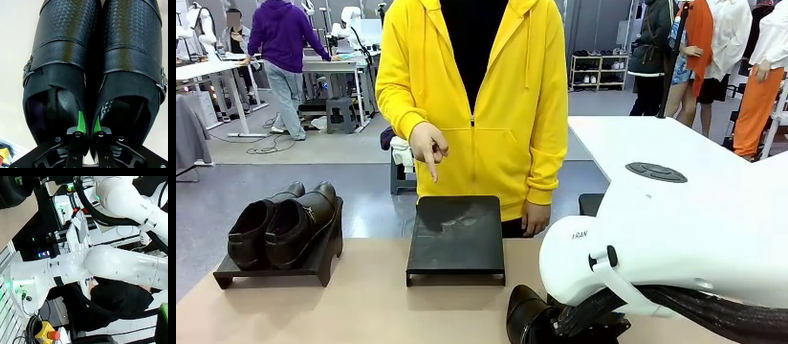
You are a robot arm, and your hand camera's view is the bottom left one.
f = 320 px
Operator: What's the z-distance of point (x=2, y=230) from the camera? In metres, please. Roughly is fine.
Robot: 0.84 metres
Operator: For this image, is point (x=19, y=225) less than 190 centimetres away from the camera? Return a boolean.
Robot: true
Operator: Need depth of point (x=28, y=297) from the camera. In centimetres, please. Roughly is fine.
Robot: 112 centimetres
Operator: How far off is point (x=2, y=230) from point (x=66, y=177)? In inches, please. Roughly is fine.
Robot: 9 inches
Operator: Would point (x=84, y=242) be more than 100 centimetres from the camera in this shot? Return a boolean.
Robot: true
